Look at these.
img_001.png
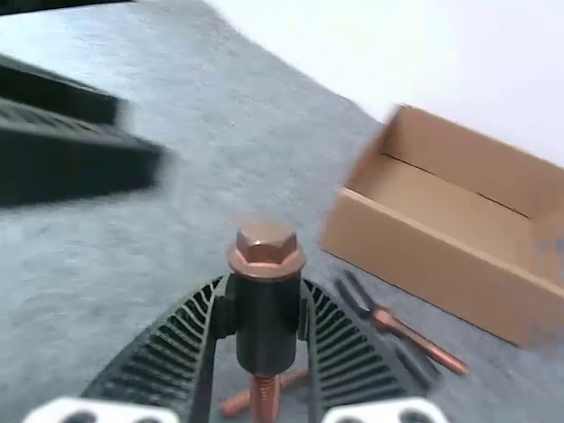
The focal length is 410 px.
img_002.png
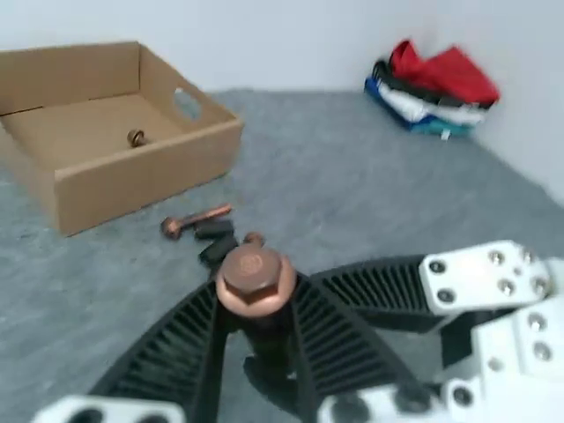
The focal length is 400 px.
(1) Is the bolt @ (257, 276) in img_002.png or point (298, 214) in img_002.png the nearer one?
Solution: It's the bolt @ (257, 276) in img_002.png.
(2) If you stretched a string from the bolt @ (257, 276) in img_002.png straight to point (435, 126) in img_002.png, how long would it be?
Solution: They're about 64.5 cm apart.
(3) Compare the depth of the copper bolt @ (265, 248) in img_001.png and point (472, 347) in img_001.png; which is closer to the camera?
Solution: It's the copper bolt @ (265, 248) in img_001.png.
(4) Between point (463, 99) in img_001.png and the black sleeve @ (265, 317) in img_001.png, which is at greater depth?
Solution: Farther: point (463, 99) in img_001.png
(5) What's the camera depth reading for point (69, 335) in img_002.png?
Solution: Roughly 27.3 cm.
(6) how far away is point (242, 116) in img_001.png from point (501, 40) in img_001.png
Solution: Looks like 28.6 cm.
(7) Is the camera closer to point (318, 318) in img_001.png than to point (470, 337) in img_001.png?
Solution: Yes
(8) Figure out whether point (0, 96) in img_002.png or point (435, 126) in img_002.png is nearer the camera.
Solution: Should be point (0, 96) in img_002.png.
